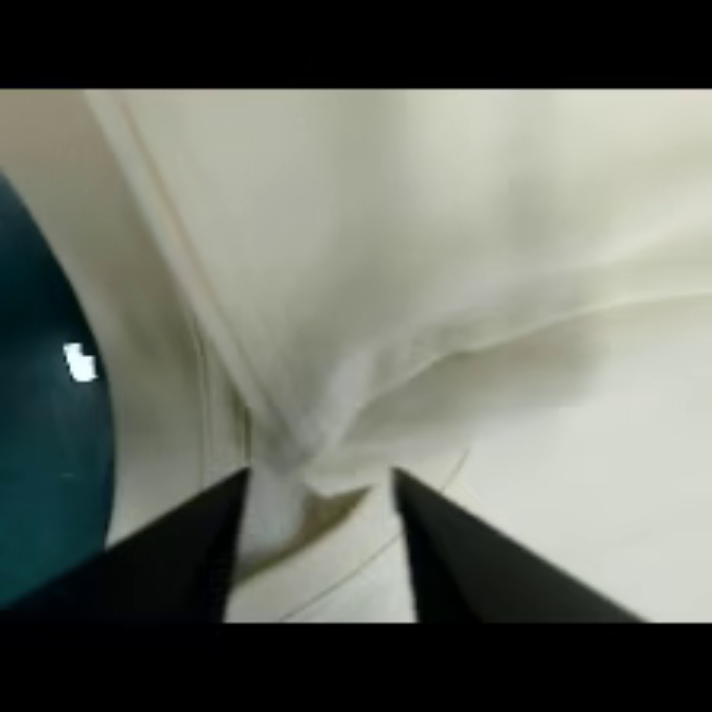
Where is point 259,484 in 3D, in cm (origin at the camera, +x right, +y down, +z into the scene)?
(-1.8, 2.9, 19.0)

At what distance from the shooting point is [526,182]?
0.576ft

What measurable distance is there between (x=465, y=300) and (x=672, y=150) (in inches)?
2.31

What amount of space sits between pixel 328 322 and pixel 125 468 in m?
0.061

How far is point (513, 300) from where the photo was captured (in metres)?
0.188

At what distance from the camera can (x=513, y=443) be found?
201 mm

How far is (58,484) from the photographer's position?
0.185m

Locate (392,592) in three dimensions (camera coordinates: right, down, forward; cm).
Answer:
(1.7, 6.2, 21.0)

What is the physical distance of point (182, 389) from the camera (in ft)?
0.595

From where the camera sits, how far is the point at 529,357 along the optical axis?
193 mm

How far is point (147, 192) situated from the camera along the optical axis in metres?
0.162

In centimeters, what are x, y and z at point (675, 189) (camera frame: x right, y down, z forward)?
(8.3, -4.3, 18.4)

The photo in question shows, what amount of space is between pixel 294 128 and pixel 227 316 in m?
0.044

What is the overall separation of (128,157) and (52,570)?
105 mm

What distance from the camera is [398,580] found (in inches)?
8.19

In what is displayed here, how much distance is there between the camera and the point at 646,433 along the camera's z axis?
0.208 meters

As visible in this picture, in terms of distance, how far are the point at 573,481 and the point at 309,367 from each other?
0.082 meters

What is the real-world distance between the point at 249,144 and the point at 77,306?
0.170 feet
